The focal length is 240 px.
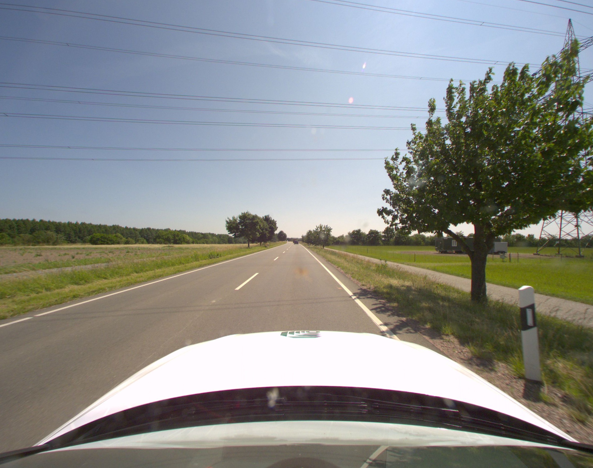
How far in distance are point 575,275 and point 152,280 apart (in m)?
24.1

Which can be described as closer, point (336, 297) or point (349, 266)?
point (336, 297)

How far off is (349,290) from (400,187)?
3.71 m

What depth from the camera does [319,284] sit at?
8326 millimetres

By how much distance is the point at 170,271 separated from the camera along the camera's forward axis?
41.6 ft

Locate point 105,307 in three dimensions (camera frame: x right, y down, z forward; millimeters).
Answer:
(-4597, 1744, 5780)

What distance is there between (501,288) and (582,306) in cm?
339

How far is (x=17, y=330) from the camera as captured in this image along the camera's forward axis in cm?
430

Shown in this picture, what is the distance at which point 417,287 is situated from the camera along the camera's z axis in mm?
7755

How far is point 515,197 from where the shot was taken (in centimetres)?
555

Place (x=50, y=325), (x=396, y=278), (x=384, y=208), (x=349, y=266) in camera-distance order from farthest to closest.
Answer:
(x=349, y=266)
(x=396, y=278)
(x=384, y=208)
(x=50, y=325)

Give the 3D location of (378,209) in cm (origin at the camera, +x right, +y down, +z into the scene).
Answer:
(296, -87, 876)

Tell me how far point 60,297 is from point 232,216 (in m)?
39.1

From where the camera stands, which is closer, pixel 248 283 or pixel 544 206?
pixel 544 206

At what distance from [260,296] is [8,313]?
5.51 meters

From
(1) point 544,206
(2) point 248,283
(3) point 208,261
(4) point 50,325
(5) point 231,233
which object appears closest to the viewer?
(4) point 50,325

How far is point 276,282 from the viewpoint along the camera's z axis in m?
8.90

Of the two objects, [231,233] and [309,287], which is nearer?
[309,287]

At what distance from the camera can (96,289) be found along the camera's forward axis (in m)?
7.80

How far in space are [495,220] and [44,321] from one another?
39.3 ft

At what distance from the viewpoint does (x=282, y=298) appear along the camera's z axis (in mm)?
6405

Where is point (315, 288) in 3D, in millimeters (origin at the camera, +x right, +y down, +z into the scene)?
(606, 1736, 7670)

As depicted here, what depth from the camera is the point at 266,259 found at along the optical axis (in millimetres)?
20547
